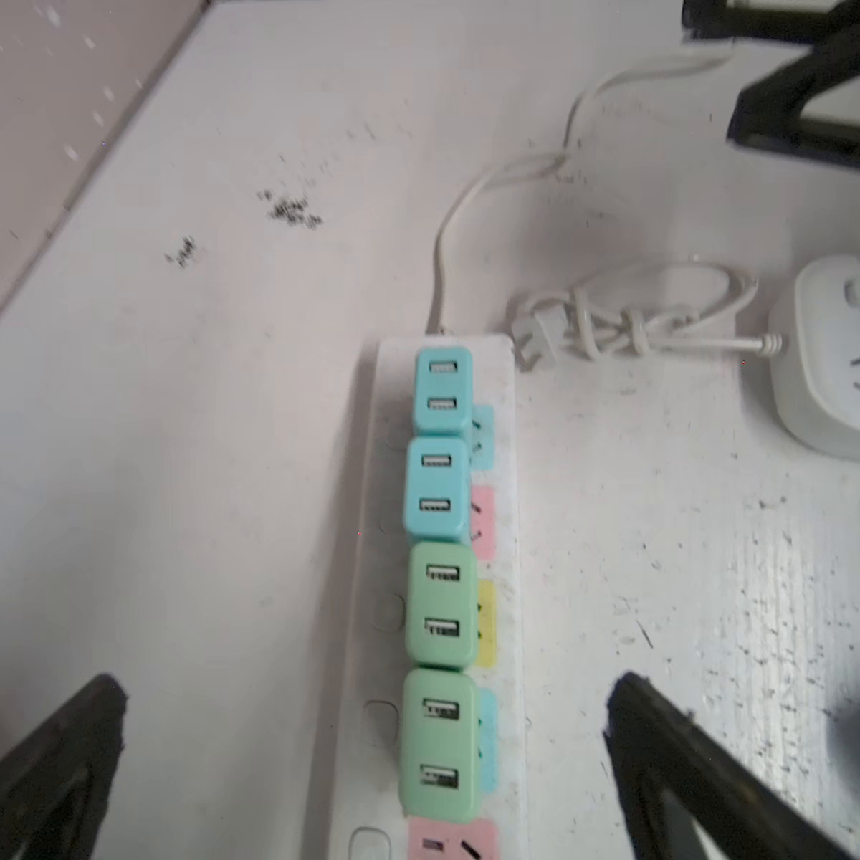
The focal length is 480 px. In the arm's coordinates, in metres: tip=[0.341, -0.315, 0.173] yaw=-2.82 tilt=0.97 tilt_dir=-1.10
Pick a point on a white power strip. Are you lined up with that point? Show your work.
White power strip: at (374, 831)
Where the gripper would land, going straight down: (412, 696)
Offset right in the picture: about -0.023 m
Offset up in the picture: about -0.044 m
Picture right, in the arm's axes = (cos(yaw), sin(yaw)) = (cos(-2.82), sin(-2.82)) = (-0.949, -0.316)
Picture up, in the arm's axes = (-sin(yaw), cos(yaw)) = (0.316, -0.949)
Move = offset right * picture right + offset up * picture up = -0.023 * (-0.949, -0.316) + (-0.044) * (0.316, -0.949) = (0.008, 0.049) m
Target = tip + move = (0.341, -0.315) + (0.008, 0.049) = (0.349, -0.266) m
Length of the move = sqrt(0.008^2 + 0.049^2) = 0.050 m
Lined up (within 0.02 m)? 0.050 >= 0.02, so no
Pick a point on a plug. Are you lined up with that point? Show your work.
Plug: at (441, 589)
Where the gripper would land, going straight down: (412, 696)
Offset right in the picture: about 0.012 m
Offset up in the picture: about 0.034 m
Picture right, in the arm's axes = (cos(yaw), sin(yaw)) = (cos(-2.82), sin(-2.82)) = (-0.949, -0.316)
Picture up, in the arm's axes = (-sin(yaw), cos(yaw)) = (0.316, -0.949)
Move = offset right * picture right + offset up * picture up = 0.012 * (-0.949, -0.316) + 0.034 * (0.316, -0.949) = (-0.001, -0.036) m
Target = tip + move = (0.341, -0.315) + (-0.001, -0.036) = (0.340, -0.351) m
Length of the move = sqrt((-0.001)^2 + (-0.036)^2) = 0.036 m
Lined up (within 0.02 m)? 0.036 >= 0.02, so no
